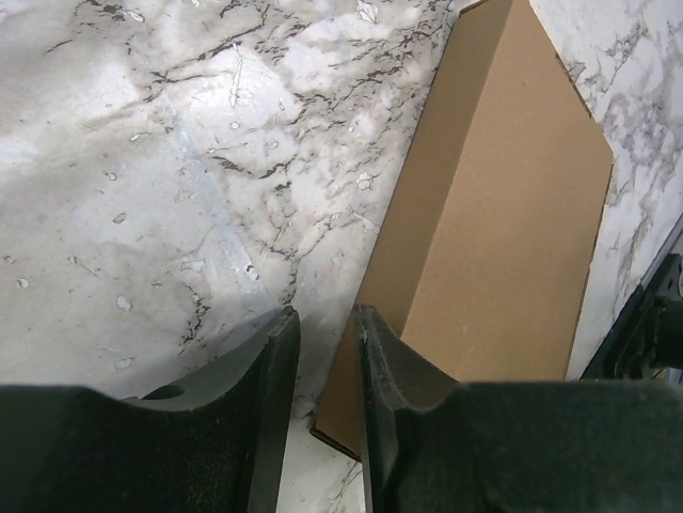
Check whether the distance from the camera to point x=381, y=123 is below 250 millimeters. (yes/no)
Yes
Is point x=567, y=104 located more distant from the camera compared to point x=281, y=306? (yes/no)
Yes
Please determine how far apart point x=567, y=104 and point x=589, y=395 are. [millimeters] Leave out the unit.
234
